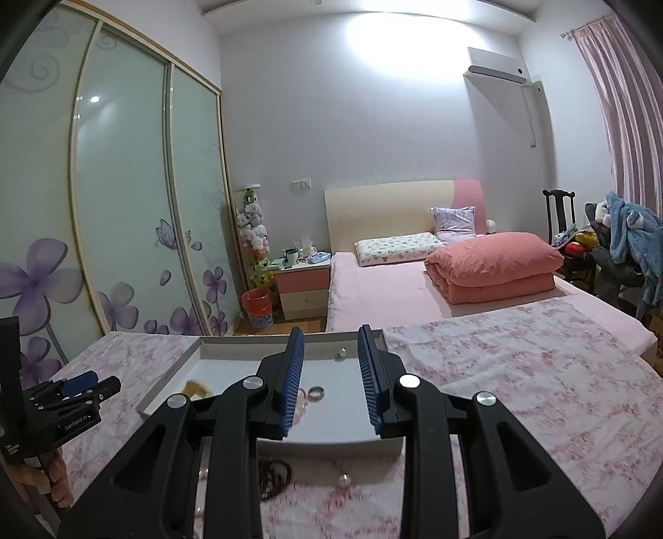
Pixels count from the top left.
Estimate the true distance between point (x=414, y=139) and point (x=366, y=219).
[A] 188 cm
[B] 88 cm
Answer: B
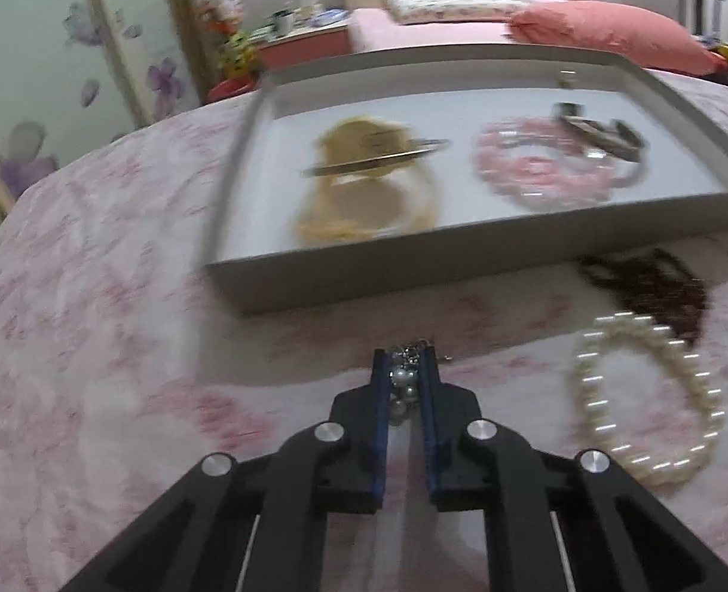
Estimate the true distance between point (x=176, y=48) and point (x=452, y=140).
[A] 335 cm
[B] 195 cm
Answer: B
